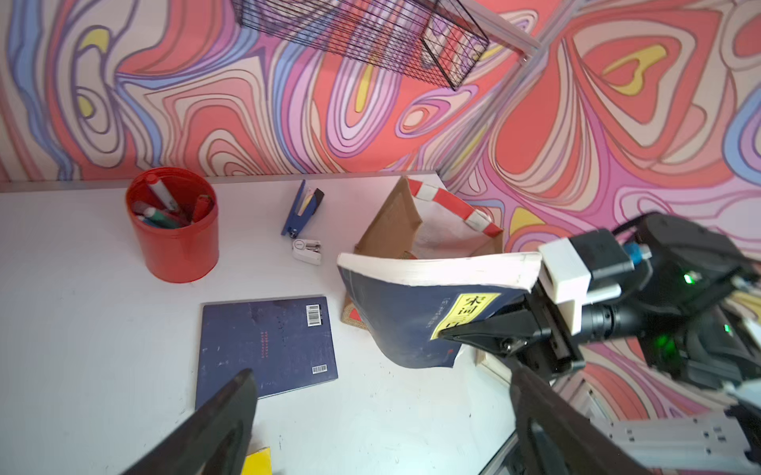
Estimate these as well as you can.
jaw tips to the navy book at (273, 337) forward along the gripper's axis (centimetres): 27
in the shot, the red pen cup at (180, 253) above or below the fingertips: above
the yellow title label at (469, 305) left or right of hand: right
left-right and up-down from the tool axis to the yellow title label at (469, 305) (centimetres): right: 7, down: 5
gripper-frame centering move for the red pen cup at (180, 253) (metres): left: 0.29, down: 0.11
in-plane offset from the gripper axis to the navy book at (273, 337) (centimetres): left: 19, down: 27
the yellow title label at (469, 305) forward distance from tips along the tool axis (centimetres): 9
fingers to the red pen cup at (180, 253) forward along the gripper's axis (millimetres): 268
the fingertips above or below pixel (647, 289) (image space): below
